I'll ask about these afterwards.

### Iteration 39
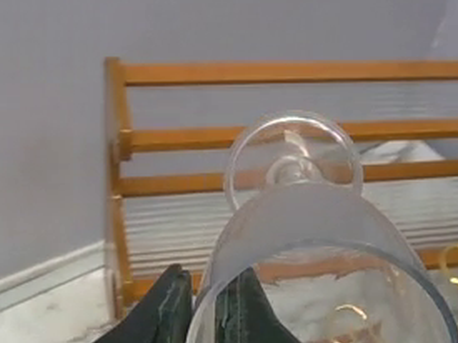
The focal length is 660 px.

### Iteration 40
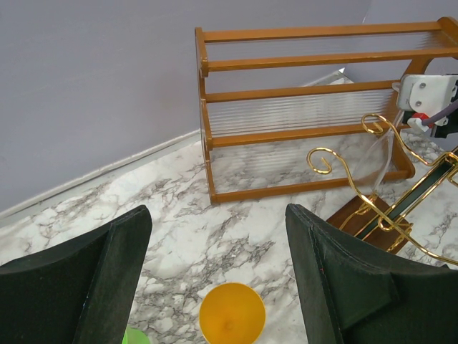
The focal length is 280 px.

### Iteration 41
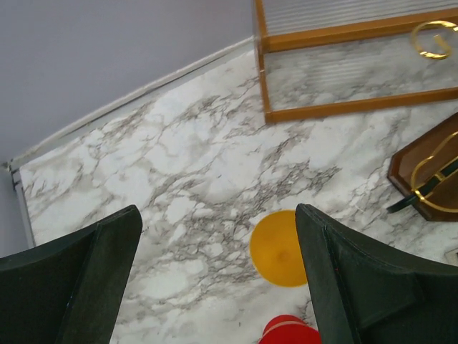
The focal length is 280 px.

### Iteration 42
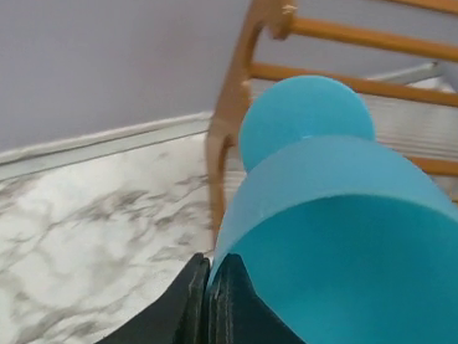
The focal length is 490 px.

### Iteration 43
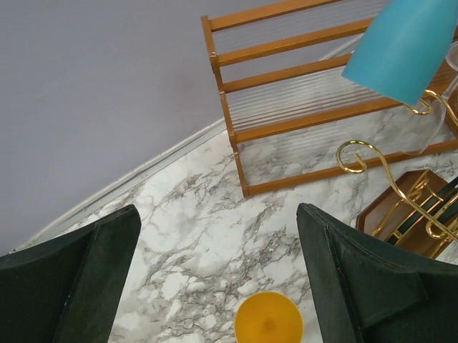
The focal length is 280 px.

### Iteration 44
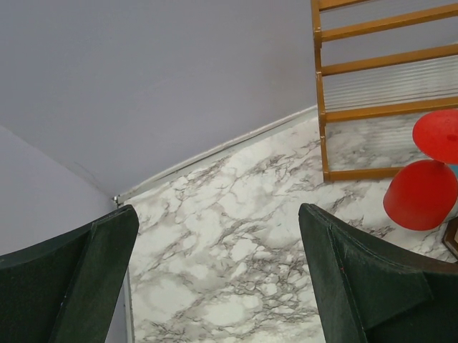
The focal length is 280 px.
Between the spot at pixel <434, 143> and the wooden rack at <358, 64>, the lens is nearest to the spot at pixel <434, 143>.
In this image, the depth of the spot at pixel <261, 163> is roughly 68 cm.
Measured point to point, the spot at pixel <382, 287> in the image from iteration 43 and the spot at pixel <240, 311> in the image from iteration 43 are 33 cm apart.
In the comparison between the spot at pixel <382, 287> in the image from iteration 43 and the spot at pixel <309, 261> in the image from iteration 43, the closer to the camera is the spot at pixel <382, 287> in the image from iteration 43.
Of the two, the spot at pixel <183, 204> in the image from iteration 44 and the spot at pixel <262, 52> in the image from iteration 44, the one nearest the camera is the spot at pixel <262, 52> in the image from iteration 44.
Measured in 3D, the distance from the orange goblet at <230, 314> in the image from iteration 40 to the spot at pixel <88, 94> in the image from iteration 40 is 46 cm.
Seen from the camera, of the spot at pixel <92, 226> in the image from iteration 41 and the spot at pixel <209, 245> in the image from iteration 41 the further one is the spot at pixel <209, 245> in the image from iteration 41.
